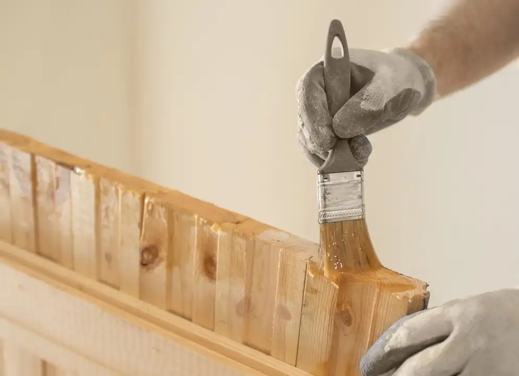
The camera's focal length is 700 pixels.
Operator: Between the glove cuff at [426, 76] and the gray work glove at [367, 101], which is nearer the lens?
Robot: the gray work glove
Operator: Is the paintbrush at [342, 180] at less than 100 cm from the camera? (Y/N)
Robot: Y
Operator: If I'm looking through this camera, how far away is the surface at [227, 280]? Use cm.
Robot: 64.2 cm
